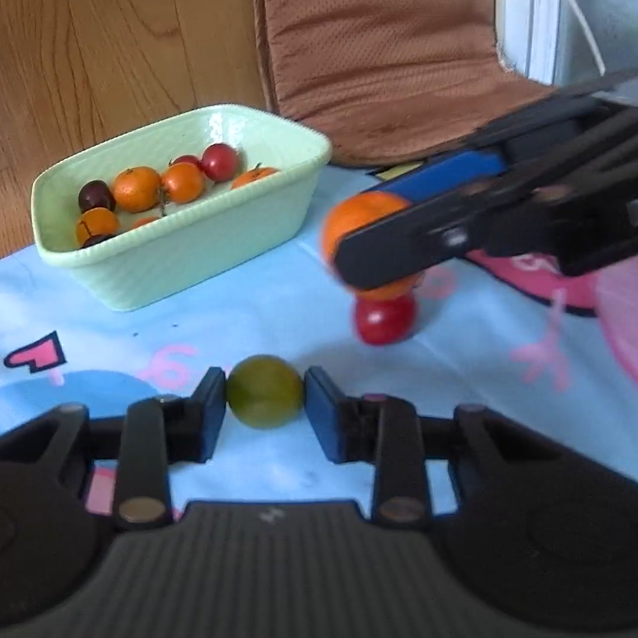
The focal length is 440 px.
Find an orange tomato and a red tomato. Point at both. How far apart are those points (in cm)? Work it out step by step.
Orange tomato: pixel (137, 187), depth ≈ 30.1 cm
Red tomato: pixel (380, 323), depth ≈ 17.9 cm
Difference across the image ≈ 16.4 cm
Depth difference = 30.1 - 17.9 = 12.2 cm
Straight-line distance = √(difference across the image² + depth difference²) = √(16.4² + 12.2²) = 20.4 cm
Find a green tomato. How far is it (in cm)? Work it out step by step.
Location: (262, 390)
Edge pixels: (264, 355), (264, 428)
Span in pixels = 428 - 355 = 73 px
True span ≈ 2.6 cm
Depth = focal length × true span / span in pixels = 440 × 2.6 / 73 = 15.7 cm
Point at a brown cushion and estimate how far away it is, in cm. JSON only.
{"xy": [374, 5], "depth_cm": 38.1}
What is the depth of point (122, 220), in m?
0.305
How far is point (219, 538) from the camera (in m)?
0.052
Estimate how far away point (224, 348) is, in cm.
20.2
